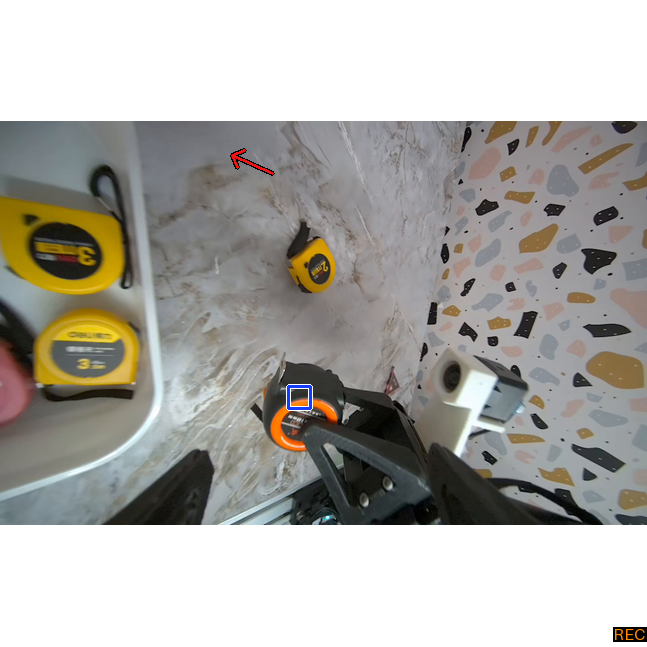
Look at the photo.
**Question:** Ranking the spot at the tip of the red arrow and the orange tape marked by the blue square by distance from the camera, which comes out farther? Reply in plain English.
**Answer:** The spot at the tip of the red arrow is further away.

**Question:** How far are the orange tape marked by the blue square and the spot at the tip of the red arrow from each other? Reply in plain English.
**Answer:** I get 23.3 centimeters.

